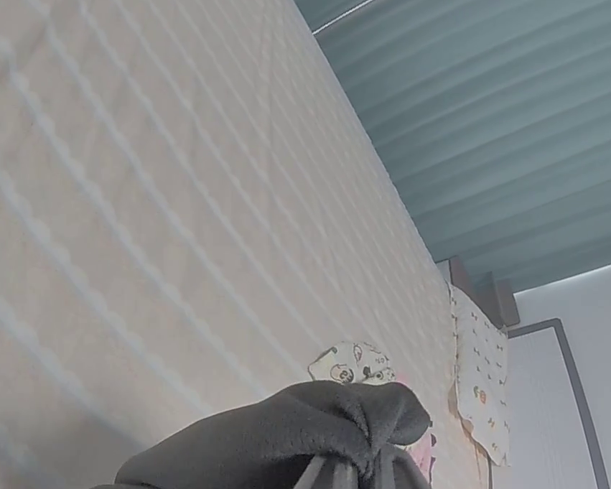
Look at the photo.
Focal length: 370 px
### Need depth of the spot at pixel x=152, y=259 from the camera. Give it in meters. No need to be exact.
Its depth is about 0.4 m.

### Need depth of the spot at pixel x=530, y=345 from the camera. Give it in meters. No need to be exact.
Its depth is about 1.5 m.

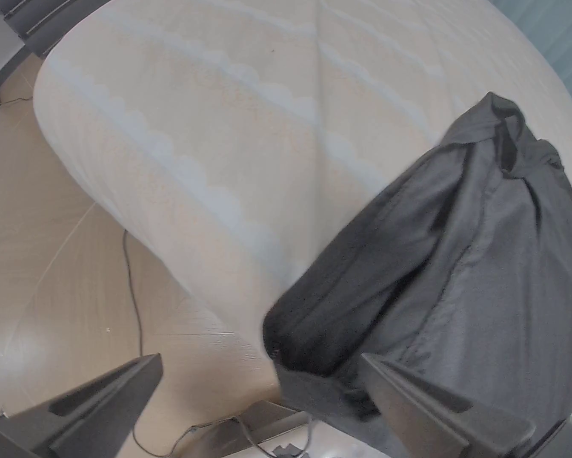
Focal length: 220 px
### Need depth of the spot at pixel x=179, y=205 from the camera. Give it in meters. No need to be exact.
Its depth is about 0.1 m.

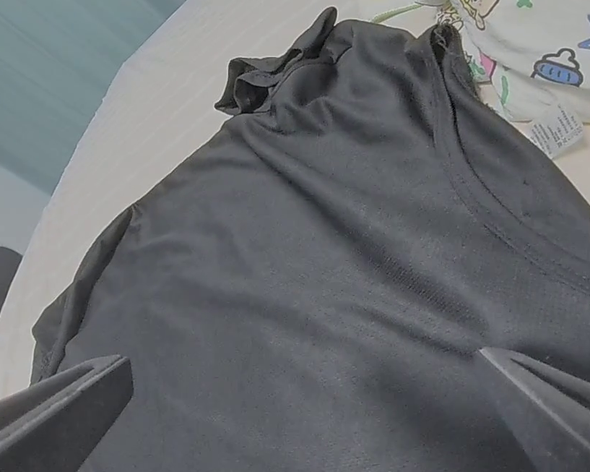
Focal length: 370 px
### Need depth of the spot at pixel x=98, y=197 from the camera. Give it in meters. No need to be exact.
Its depth is about 0.6 m.

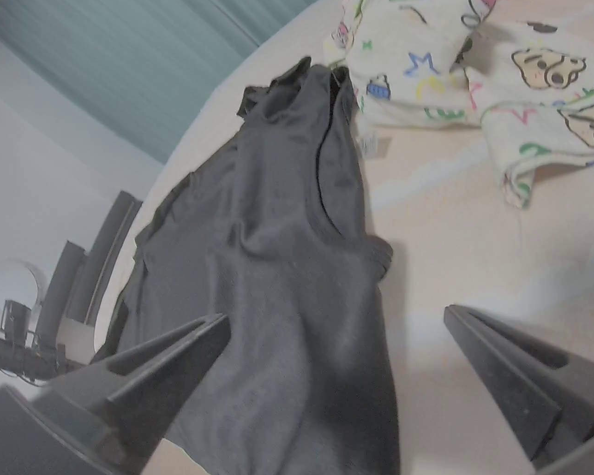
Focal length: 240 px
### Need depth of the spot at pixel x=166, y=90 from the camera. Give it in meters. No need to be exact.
Its depth is about 1.6 m.

